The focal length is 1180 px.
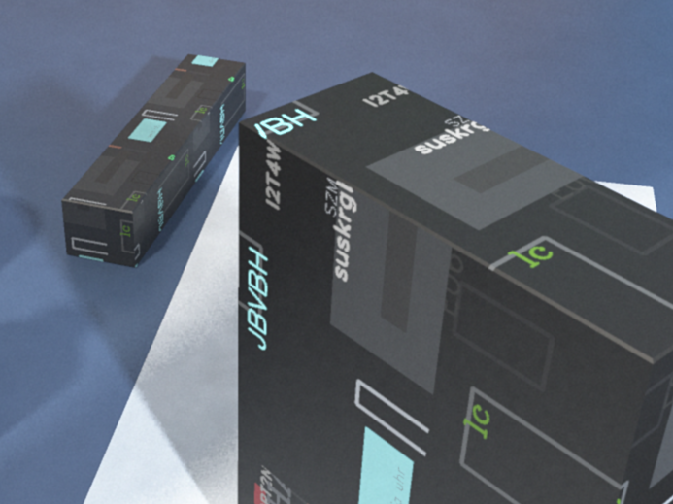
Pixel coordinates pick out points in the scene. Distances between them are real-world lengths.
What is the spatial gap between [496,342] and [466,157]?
0.228ft

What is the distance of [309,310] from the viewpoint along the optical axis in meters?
0.40

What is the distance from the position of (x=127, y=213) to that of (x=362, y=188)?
32.3cm

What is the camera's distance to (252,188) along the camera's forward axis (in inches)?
15.69

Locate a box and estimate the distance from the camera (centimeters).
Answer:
(153, 162), 70.1 centimeters

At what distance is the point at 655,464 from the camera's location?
330 millimetres

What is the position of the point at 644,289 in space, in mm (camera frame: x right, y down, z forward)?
(83, 10, 320)

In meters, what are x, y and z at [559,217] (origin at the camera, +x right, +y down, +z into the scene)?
(0.066, -0.010, 0.349)

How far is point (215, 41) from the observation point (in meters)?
0.94

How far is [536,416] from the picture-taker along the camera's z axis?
334mm

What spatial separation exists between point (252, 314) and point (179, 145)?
1.025 ft

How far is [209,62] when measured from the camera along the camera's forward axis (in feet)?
2.69

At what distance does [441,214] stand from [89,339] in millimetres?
322

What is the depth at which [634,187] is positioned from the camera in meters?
0.78

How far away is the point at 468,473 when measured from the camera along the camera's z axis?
1.203 ft
